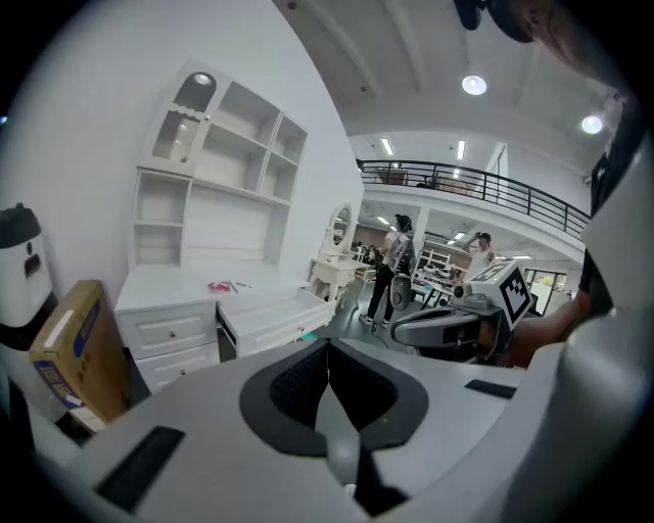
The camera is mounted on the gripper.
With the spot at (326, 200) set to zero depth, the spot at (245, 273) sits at -0.94 metres.
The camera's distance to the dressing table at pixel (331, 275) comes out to 1.85 metres.
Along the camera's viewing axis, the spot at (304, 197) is 1.57 metres out.
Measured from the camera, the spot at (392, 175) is 4.22 metres away.
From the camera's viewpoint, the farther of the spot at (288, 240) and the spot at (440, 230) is the spot at (440, 230).
